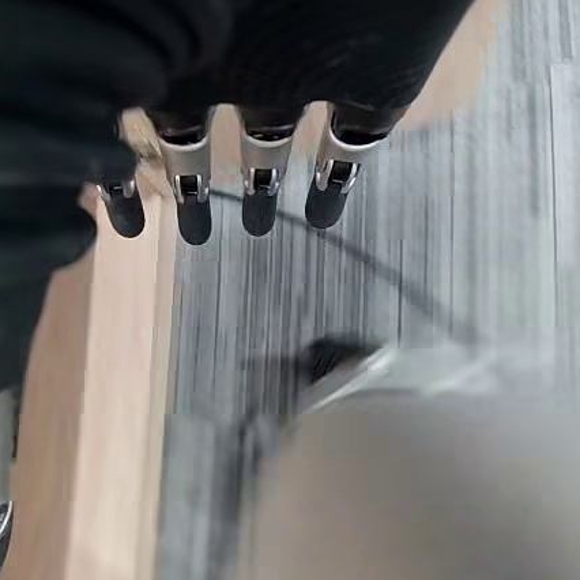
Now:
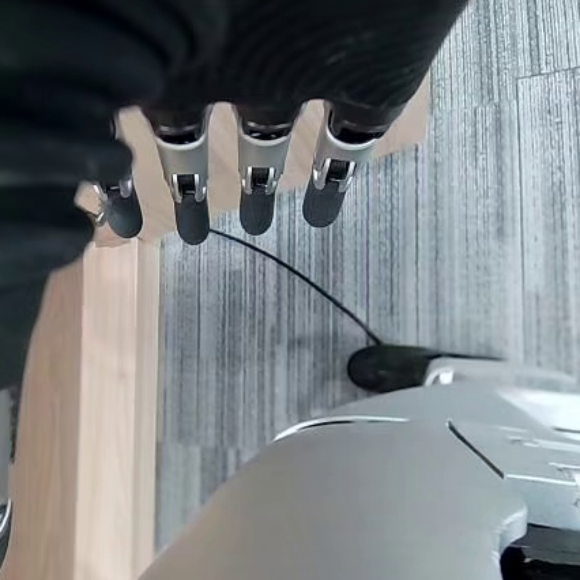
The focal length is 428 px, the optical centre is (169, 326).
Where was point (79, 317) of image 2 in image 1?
[88, 279]
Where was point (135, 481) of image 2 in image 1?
[146, 456]
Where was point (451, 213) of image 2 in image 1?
[486, 186]
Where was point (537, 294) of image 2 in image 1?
[568, 267]
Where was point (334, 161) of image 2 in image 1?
on the gripper
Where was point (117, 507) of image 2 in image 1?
[124, 485]
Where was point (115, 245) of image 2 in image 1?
hidden
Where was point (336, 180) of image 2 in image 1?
on the gripper
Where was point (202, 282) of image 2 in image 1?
[222, 249]
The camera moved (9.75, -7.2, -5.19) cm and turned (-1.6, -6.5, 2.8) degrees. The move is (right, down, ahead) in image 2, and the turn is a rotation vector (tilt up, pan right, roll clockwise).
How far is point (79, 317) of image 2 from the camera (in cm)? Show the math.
In image 1: (88, 279)
Lens distortion: small
Without the rotation = (88, 279) rotated by (1.6, 6.5, -2.8) degrees = (135, 270)
Shift in x = 135 − 79 = 56 px
Pixels from centre = 135 − 169 = -34 px
Depth = (focal length × move right − pixels from centre × move ahead) ÷ shift = (428 × 9.75 − (-34) × (-5.19)) ÷ 56 = (4173 − 176.46) ÷ 56 = 3996.54 ÷ 56 = 71.4 cm
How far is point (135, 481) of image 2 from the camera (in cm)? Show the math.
In image 1: (146, 456)
Lens distortion: small
Without the rotation = (146, 456) rotated by (1.6, 6.5, -2.8) degrees = (201, 443)
Shift in x = 201 − 135 = 66 px
Pixels from centre = 201 − 169 = 32 px
Depth = (focal length × move right − pixels from centre × move ahead) ÷ shift = (428 × 9.75 − 32 × (-5.19)) ÷ 66 = (4173 − (-166.08)) ÷ 66 = 4339.08 ÷ 66 = 65.7 cm
